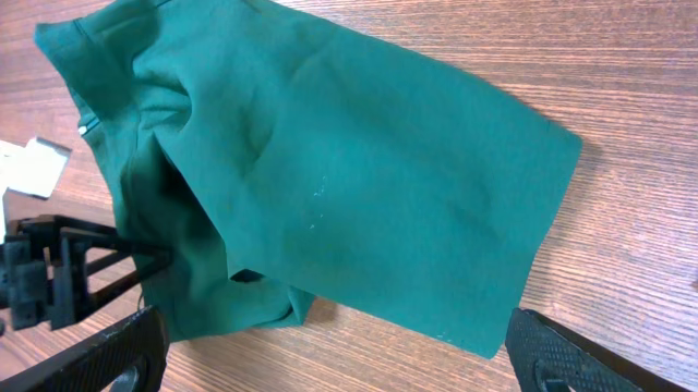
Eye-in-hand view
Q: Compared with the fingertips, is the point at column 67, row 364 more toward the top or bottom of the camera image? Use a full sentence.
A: The point at column 67, row 364 is nearer the bottom of the camera image than the fingertips.
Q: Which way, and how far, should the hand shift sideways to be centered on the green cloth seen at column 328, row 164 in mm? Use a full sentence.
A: The lateral move that lines the hand up with the green cloth is 13 mm left.
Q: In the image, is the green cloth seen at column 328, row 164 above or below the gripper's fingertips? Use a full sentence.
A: The green cloth seen at column 328, row 164 appears above the gripper's fingertips in the image.
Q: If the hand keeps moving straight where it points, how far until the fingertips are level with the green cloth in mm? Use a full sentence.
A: Only counting the approach direction, the green cloth is forward of the fingertip plane by 169 mm.
